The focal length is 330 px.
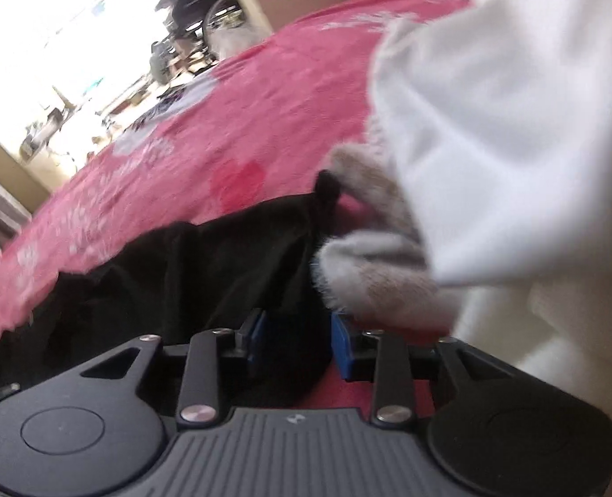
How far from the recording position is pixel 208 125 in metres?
0.343

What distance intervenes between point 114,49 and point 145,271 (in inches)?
126.03

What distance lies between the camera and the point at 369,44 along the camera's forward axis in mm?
314

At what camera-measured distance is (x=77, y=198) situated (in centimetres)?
40.0

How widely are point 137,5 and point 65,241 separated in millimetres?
3047

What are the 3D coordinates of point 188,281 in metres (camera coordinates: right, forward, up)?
(-0.073, 0.195, -0.020)

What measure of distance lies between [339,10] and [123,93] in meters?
2.644

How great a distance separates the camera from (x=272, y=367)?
0.135 metres

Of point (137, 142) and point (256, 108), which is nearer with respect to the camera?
point (256, 108)

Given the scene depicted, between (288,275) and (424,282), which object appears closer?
(424,282)

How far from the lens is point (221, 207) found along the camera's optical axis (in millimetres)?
251

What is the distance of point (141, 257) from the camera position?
237mm

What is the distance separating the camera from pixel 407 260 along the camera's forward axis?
135mm

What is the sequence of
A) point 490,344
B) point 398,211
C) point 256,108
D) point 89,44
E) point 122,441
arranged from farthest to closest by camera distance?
point 89,44, point 256,108, point 398,211, point 490,344, point 122,441

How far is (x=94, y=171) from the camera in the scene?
0.428 m

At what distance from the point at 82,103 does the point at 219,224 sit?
204.9 centimetres

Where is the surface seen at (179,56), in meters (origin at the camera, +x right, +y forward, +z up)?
(-0.761, 1.657, 1.168)

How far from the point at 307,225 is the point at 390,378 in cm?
10.7

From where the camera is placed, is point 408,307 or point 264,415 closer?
point 264,415

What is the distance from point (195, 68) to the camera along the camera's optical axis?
178.1cm

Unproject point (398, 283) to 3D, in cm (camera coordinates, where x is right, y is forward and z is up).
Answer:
(3.7, 12.7, -1.4)

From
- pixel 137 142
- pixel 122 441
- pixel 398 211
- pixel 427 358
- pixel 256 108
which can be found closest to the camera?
pixel 122 441

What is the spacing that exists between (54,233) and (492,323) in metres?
0.507
